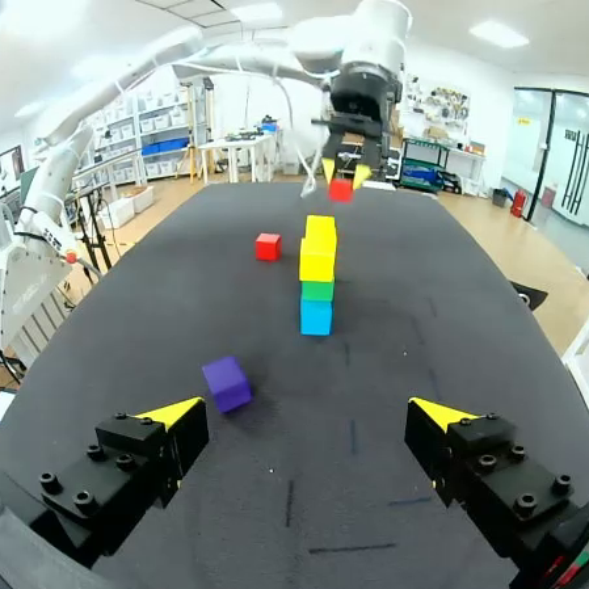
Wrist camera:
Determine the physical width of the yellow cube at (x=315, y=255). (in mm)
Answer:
I'd say 29 millimetres.
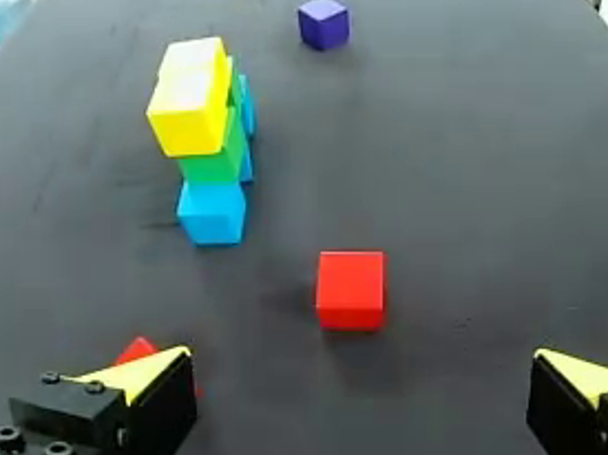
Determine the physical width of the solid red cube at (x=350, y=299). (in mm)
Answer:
I'd say 31 millimetres.
